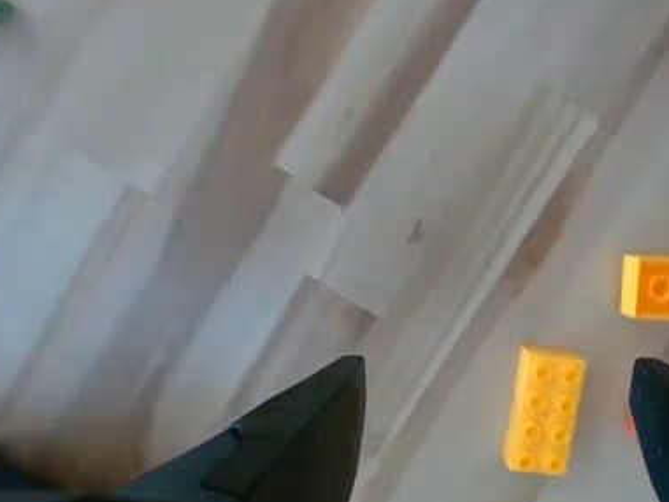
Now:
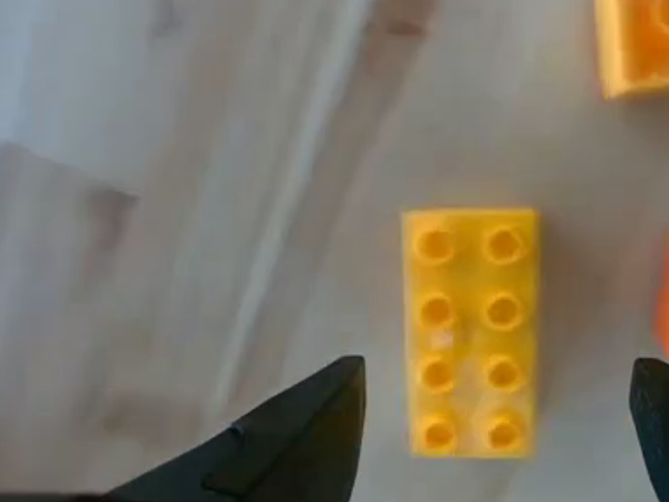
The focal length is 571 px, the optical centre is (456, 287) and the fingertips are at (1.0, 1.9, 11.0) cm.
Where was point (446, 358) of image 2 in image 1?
[536, 424]
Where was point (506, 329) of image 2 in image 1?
[565, 413]
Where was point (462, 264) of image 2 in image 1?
[552, 382]
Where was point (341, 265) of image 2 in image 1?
[478, 369]
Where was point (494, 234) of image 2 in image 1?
[567, 370]
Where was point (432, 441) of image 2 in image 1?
[522, 463]
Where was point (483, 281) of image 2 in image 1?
[560, 391]
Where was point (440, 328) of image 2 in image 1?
[537, 409]
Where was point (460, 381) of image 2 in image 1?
[541, 436]
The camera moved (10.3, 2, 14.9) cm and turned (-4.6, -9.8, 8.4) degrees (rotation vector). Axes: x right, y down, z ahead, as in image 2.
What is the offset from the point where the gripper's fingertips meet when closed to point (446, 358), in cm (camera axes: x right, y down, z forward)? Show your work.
Match in image 1: (536, 424)
Lens distortion: small
Corrected for the turn = (536, 424) rotated by (4.6, 9.8, -8.4) degrees = (653, 360)
Parallax in x = 653 - 446 = 207 px
Pixels from centre = 653 - 456 = 197 px
Depth = (focal length × move right - pixels from centre × move ahead) / parallax = (571 × 10.3 - 197 × 14.9) / 207 = (5881.3 - 2935.3) / 207 = 2946 / 207 = 14.2 cm
Right of the camera = (x - centre x) × depth / focal length = (446 - 456) × 14.2 / 571 = -0.2 cm
Down from the camera = (y - centre y) × depth / focal length = (358 - 287) × 14.2 / 571 = 1.8 cm
From the fingertips = (right, down, depth) - fingertips = (-0.2, 1.8, 14.2) - (1.0, 1.9, 11.0) = (-1.2, -0.1, 3.2) cm
Would closing now pinch that exact spot? no
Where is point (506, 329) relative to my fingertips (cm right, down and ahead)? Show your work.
Match in image 1: (565, 413)
Lens distortion: small
Corrected for the turn = (565, 413) rotated by (4.6, 9.8, -8.4) degrees = (683, 346)
Parallax in x = 683 - 506 = 177 px
Pixels from centre = 683 - 456 = 227 px
Depth = (focal length × move right - pixels from centre × move ahead) / parallax = (571 × 10.3 - 227 × 14.9) / 177 = (5881.3 - 3382.3) / 177 = 2499 / 177 = 14.1 cm
Right of the camera = (x - centre x) × depth / focal length = (506 - 456) × 14.1 / 571 = 1.2 cm
Down from the camera = (y - centre y) × depth / focal length = (329 - 287) × 14.1 / 571 = 1.0 cm
From the fingertips = (right, down, depth) - fingertips = (1.2, 1.0, 14.1) - (1.0, 1.9, 11.0) = (0.2, -0.9, 3.1) cm
Would closing now pinch that exact spot? no
